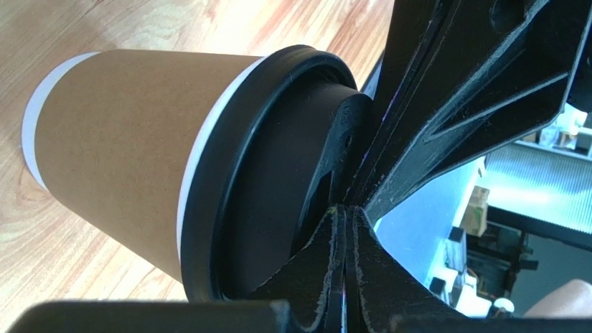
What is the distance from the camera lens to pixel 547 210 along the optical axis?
156.21 inches

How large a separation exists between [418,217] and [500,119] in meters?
0.499

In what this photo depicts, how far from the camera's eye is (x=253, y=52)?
0.861ft

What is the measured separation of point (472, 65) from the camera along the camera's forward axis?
4.49 inches

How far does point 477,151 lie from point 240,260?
0.091 m

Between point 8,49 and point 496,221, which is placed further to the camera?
point 496,221

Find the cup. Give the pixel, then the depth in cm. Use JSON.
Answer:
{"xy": [123, 149], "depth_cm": 13.2}

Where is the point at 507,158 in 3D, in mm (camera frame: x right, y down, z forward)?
(1990, -71, 4184)

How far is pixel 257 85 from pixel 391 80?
0.041m

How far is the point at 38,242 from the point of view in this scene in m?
0.187

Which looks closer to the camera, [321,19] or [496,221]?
[321,19]

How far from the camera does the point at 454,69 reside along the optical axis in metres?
0.118

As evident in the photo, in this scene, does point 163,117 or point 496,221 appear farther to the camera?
point 496,221

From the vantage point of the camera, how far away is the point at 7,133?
6.57 inches

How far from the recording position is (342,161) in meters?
0.134

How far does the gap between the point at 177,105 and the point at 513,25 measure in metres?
0.087

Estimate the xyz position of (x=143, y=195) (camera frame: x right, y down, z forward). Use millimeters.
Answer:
(-39, 7, 126)

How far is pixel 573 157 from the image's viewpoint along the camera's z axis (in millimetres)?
3964
